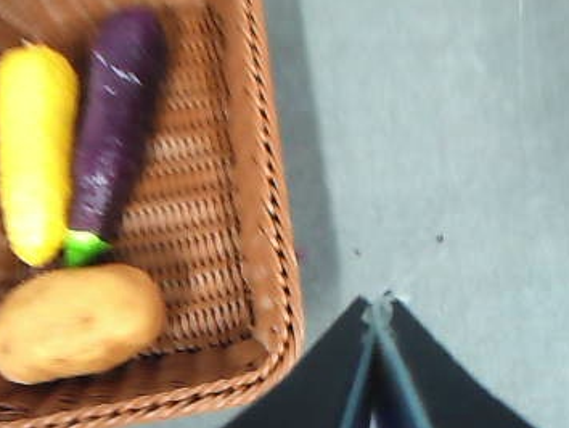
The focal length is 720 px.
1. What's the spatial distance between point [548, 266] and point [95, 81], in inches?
11.5
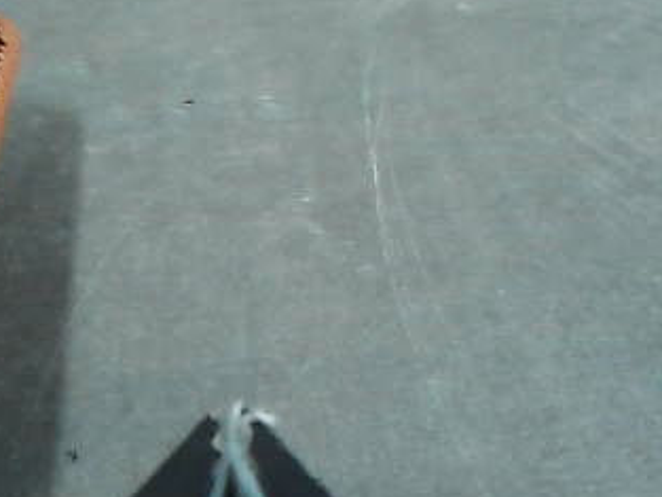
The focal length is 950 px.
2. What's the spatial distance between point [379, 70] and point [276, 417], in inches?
10.9
